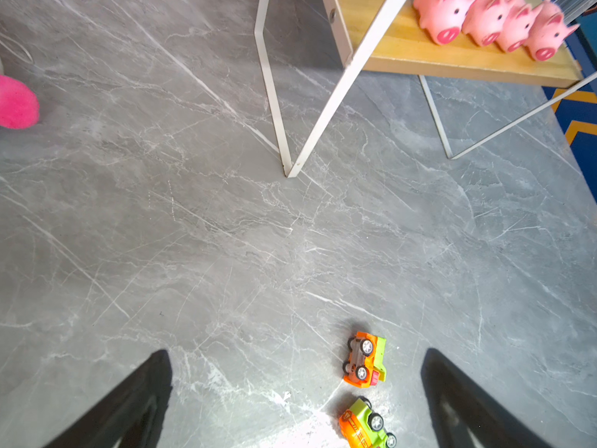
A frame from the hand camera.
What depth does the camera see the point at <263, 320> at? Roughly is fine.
0.26 m
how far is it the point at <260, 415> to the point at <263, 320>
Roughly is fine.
0.08 m
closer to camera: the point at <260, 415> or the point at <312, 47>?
the point at <260, 415>
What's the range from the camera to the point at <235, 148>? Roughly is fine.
0.30 m
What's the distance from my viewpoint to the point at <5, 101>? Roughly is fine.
0.20 m
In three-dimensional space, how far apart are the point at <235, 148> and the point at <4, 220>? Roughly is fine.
0.20 m
